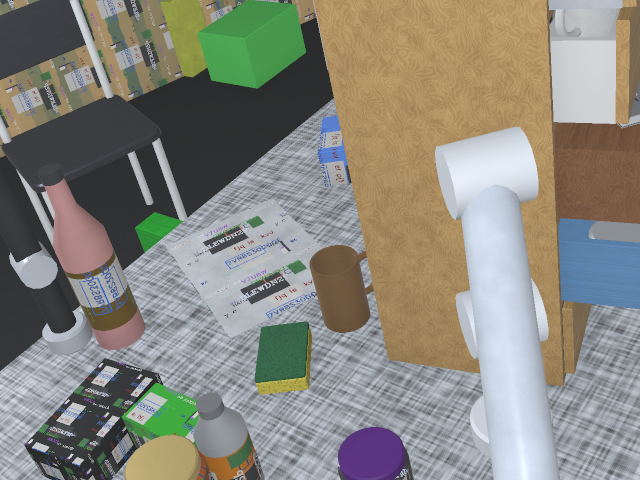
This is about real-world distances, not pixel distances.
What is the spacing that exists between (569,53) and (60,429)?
2.494 feet

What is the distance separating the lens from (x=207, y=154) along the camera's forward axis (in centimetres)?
354.7

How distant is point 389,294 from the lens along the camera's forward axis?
3.633ft

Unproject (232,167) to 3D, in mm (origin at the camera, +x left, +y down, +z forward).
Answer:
(344, -285, 3423)

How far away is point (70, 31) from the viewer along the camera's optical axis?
2891 millimetres

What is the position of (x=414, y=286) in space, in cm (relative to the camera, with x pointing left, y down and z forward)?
(-11.7, 5.8, 108.2)

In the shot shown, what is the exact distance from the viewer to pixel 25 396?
127.1cm

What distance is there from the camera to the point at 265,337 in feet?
4.02

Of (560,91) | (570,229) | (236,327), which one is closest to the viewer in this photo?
(560,91)

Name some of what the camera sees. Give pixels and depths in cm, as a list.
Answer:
- bottle (92, 267): 122.6 cm
- sponge (284, 358): 118.5 cm

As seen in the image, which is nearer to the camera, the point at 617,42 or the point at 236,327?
the point at 617,42

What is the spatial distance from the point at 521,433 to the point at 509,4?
1.277ft

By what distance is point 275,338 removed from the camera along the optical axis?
4.005ft

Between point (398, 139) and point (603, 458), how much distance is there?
43.2 centimetres

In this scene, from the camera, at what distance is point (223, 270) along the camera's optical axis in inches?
56.01

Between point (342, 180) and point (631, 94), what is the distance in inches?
29.51

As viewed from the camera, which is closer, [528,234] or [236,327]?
[528,234]

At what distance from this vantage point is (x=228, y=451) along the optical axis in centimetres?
98.9
